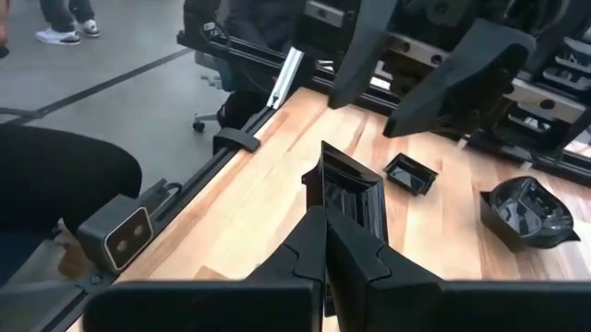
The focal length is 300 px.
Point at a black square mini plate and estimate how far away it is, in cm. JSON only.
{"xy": [411, 175], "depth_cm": 42.3}
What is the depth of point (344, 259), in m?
0.076
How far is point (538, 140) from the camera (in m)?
0.165
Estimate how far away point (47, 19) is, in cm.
235.2
